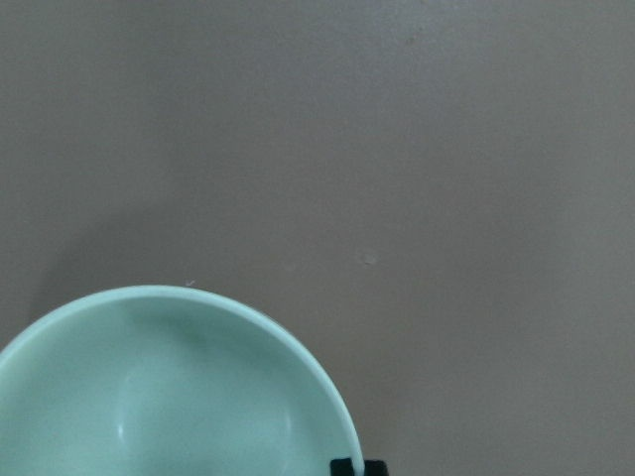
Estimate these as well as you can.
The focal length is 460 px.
Tell me the distance from the viewpoint to point [376, 429]. 20.0 centimeters
Judge whether point [194, 38] lies more than 25 centimeters away from the camera. no
Camera-to-point [274, 109] range? 19.5 centimeters
How much distance separates the camera from point [212, 322]? 19.3 centimeters
depth of point [326, 322] 19.9 centimeters
Find the distance between point [274, 109] and point [326, 322]. 9.4 centimeters
Along the viewing direction, how far away is point [212, 17]? 19.4 centimeters
